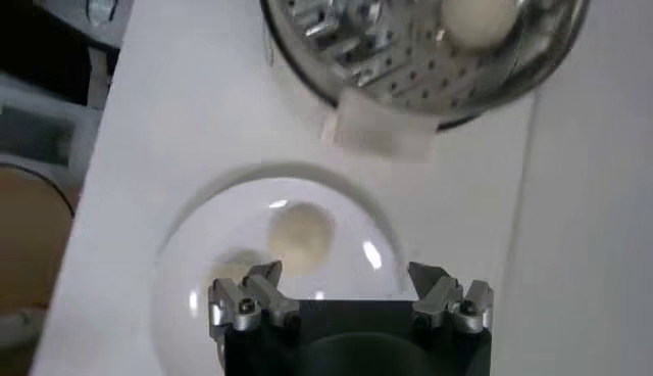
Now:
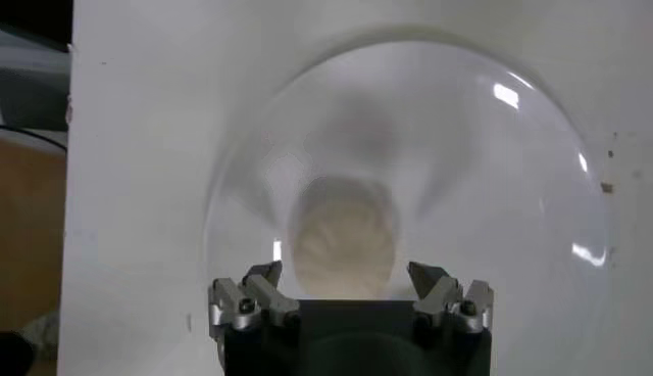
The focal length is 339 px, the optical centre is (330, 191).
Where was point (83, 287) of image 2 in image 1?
[57, 302]
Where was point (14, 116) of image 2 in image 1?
[1, 145]
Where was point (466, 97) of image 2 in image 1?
[324, 212]
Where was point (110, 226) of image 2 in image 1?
[85, 264]
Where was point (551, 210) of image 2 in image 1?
[373, 287]
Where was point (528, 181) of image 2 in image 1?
[359, 266]
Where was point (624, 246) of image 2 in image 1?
hidden
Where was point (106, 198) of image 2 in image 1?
[87, 246]
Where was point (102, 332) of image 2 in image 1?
[63, 334]
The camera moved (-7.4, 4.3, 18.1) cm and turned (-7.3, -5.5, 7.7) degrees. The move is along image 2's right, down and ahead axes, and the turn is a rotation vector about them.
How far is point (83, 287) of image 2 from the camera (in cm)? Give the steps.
In image 1: (57, 302)
Lens distortion: small
Without the rotation = (57, 302) rotated by (7.3, 5.5, -7.7) degrees = (128, 280)
Disparity in x = 128 − 83 = 45 px
Pixels from centre = 128 − 330 = -202 px
Depth = (focal length × move right − pixels from centre × move ahead) ÷ disparity = (339 × (-7.4) − (-202) × 18.1) ÷ 45 = (-2508.6 − (-3656.2)) ÷ 45 = 1147.6 ÷ 45 = 25.5 cm
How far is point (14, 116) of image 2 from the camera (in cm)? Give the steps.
In image 1: (1, 145)
Lens distortion: small
Without the rotation = (1, 145) rotated by (7.3, 5.5, -7.7) degrees = (49, 146)
Disparity in x = 49 − 14 = 35 px
Pixels from centre = 49 − 330 = -281 px
Depth = (focal length × move right − pixels from centre × move ahead) ÷ disparity = (339 × (-7.4) − (-281) × 18.1) ÷ 35 = (-2508.6 − (-5086.1)) ÷ 35 = 2577.5 ÷ 35 = 73.6 cm
